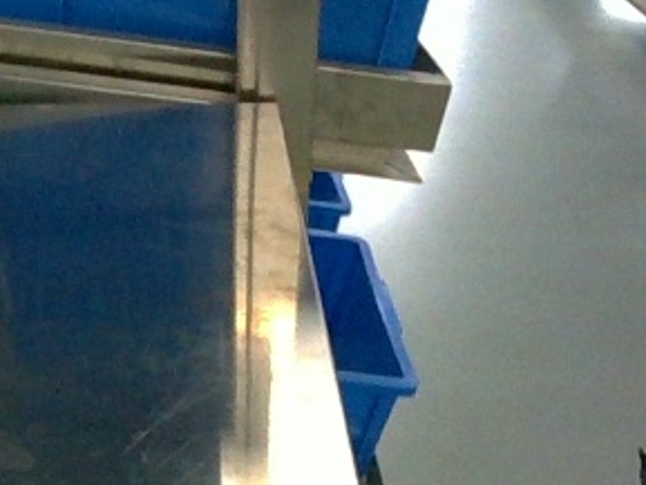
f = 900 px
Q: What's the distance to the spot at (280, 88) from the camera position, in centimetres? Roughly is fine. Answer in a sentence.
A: The spot at (280, 88) appears at a camera distance of 75cm.
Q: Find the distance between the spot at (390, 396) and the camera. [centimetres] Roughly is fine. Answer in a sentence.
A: The camera sees the spot at (390, 396) at a depth of 113cm.
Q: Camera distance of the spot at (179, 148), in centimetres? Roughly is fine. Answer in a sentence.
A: The camera sees the spot at (179, 148) at a depth of 67cm.
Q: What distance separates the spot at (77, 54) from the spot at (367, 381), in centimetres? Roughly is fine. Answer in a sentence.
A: From the spot at (77, 54) to the spot at (367, 381) it is 56cm.
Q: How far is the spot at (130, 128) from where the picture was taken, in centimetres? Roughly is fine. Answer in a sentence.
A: The spot at (130, 128) has a depth from the camera of 69cm.
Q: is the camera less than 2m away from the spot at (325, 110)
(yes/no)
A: yes
